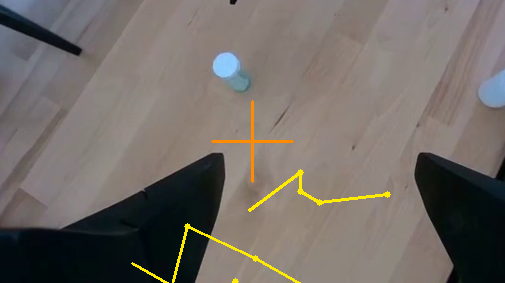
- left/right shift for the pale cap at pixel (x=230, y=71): 7.2 centimetres left
